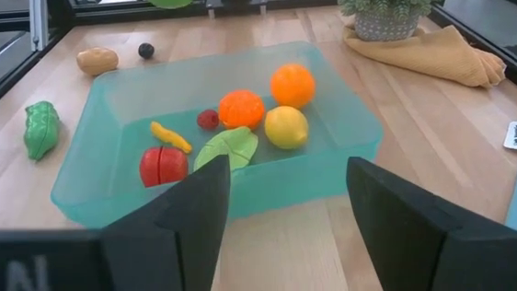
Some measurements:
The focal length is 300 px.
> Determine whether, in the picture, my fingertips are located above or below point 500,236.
Above
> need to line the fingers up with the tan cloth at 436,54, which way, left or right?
right
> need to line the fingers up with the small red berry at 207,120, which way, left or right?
left
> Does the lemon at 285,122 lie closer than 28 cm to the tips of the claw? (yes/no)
Yes
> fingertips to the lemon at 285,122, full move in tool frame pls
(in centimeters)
right by 1.1, down by 4.7, forward by 18.1
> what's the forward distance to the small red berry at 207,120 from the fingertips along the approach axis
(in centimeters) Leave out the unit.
22.4
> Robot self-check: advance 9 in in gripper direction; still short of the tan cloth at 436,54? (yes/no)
Yes
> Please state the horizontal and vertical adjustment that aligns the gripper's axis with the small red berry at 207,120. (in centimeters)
left by 7.5, down by 6.1
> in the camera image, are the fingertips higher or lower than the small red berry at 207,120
Lower
